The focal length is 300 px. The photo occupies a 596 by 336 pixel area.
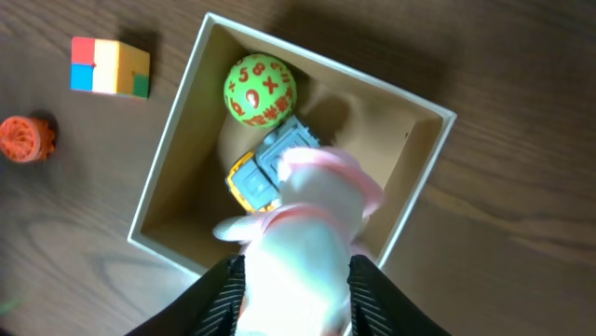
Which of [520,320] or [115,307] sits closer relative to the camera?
[520,320]

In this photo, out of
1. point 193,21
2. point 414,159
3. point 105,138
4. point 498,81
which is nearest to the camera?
point 414,159

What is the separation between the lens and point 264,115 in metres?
0.254

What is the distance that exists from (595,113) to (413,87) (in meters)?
0.159

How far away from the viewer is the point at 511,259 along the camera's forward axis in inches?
11.51

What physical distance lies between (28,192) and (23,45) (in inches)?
6.91

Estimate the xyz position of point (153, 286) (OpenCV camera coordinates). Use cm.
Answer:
(-16.9, 14.1, 35.6)

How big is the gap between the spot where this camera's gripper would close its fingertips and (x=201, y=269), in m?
0.175

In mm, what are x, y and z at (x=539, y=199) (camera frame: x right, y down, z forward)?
(232, 31, 283)

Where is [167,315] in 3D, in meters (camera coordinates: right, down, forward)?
(-0.027, 0.031, 0.062)

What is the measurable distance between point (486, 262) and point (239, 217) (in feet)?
0.834

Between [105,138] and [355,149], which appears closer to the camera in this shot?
[355,149]

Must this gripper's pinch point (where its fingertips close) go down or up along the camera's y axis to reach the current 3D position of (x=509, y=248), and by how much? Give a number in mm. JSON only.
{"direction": "down", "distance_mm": 45}

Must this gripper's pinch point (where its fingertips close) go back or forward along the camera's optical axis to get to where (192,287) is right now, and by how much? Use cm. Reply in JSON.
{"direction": "back", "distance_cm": 2.1}

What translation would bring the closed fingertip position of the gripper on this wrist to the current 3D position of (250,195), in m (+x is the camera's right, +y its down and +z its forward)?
(-0.038, -0.011, 0.158)

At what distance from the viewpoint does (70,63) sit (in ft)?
1.129

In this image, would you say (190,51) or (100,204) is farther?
(100,204)

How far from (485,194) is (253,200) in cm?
22.2

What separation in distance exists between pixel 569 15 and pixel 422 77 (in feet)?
0.432

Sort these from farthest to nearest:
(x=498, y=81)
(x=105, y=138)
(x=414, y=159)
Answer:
(x=105, y=138), (x=498, y=81), (x=414, y=159)

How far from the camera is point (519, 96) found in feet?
0.911

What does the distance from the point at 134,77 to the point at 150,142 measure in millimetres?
72

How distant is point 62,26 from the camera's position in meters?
0.341

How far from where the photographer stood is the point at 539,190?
28.3 centimetres

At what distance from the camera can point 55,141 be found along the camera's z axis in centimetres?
35.7

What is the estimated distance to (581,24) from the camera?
0.265 metres

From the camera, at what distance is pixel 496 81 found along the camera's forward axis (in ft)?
0.917
